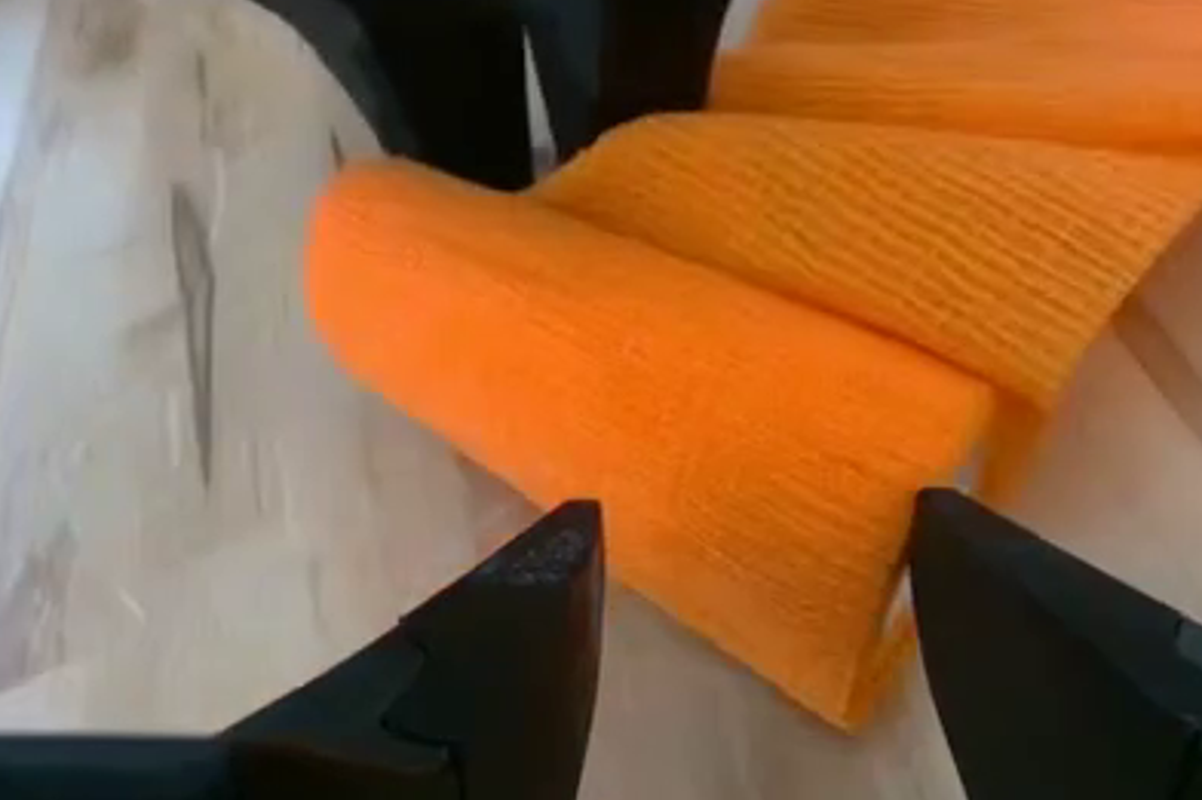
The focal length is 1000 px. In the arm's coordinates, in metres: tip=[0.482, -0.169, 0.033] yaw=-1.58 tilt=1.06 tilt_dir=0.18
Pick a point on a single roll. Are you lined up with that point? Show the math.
Single roll: at (645, 430)
Going straight down, the gripper lands at: (781, 556)
Error right in the picture ≈ -0.014 m
Error up in the picture ≈ 0.018 m
Picture right, in the arm's axes = (cos(yaw), sin(yaw)) = (cos(-1.58), sin(-1.58)) = (-0.009, -1.000)
Picture up, in the arm's axes = (-sin(yaw), cos(yaw)) = (1.000, -0.009)
Move = error right * picture right + error up * picture up = -0.014 * (-0.009, -1.000) + 0.018 * (1.000, -0.009) = (0.018, 0.014) m
New position = tip + move = (0.482, -0.169) + (0.018, 0.014) = (0.500, -0.155) m
Distance to move = sqrt(0.018^2 + 0.014^2) = 0.023 m
Lined up (within 0.02 m)? 0.023 >= 0.02, so no
